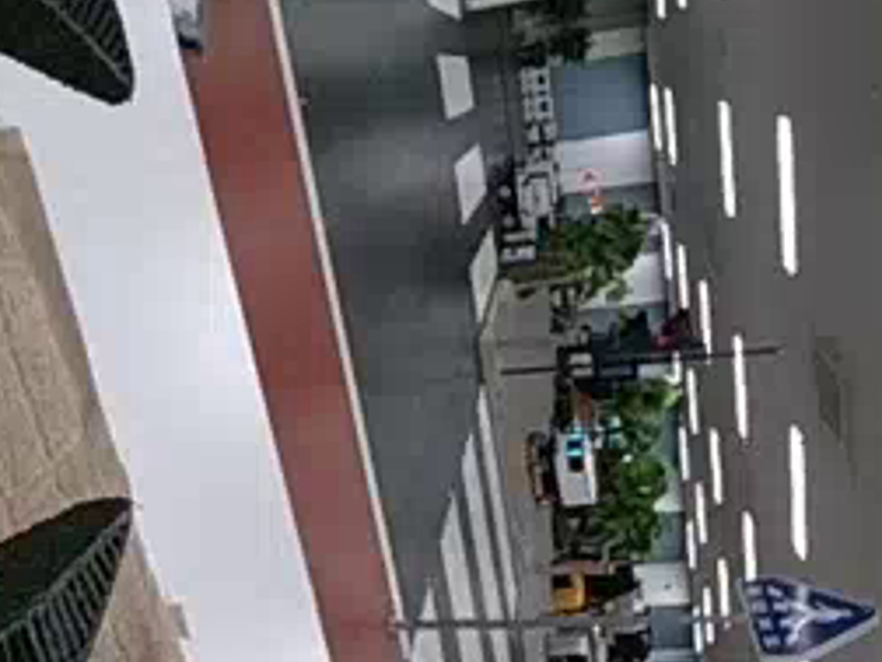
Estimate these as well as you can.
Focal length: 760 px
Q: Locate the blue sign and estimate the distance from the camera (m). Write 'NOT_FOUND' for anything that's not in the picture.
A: [803, 621], 3.00 metres
